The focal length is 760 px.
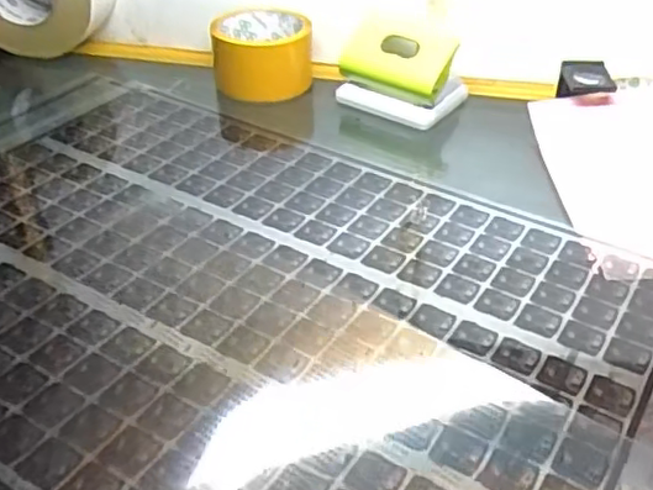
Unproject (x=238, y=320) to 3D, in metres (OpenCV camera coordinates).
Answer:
(-0.052, 0.045, 0.462)

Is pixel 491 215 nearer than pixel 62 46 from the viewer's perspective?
Yes

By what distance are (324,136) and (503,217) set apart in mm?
272

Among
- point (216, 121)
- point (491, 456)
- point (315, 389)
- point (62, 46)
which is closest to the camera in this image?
point (491, 456)

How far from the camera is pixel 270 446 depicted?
38.5 centimetres

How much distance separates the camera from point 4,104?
83.6cm

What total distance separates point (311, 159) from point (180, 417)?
0.888 ft

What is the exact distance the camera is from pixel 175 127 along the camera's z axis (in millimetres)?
660

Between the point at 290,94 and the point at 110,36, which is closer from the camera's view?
the point at 290,94

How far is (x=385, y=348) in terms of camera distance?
1.451ft

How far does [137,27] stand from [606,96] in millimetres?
477

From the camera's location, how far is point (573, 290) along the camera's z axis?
0.479 meters

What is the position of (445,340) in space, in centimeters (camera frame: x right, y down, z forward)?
(7.1, 5.6, 44.4)

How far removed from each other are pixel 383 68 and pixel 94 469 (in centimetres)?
41.4

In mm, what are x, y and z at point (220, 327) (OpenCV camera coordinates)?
(-62, 49, 457)

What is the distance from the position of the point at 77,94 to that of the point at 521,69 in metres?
0.466

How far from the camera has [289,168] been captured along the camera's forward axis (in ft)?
1.979

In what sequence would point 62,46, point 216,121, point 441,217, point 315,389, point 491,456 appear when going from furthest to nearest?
point 62,46 > point 216,121 > point 441,217 > point 315,389 > point 491,456

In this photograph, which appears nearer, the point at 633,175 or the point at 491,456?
the point at 491,456

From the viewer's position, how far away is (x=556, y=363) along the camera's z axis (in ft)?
1.406

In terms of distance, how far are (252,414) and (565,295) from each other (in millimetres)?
213

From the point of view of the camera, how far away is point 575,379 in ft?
1.370

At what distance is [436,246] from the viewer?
1.704 feet
